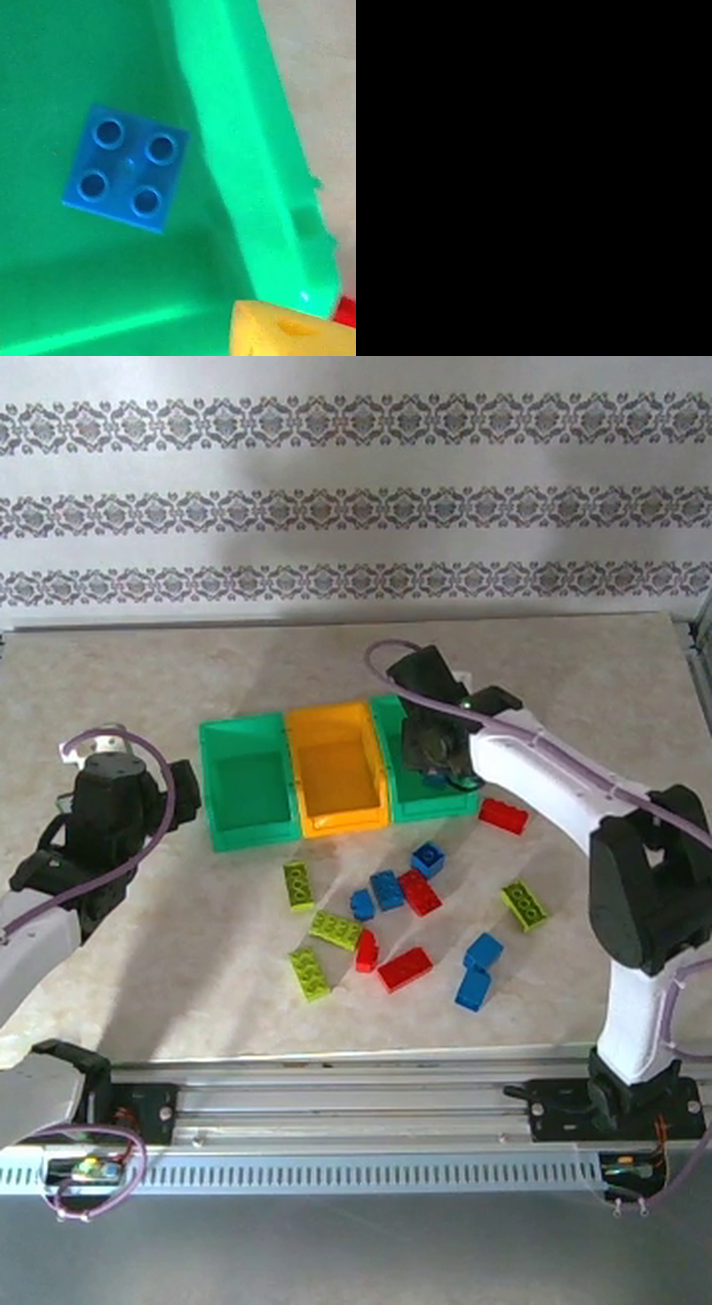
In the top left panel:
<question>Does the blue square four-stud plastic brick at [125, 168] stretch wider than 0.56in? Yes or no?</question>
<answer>yes</answer>
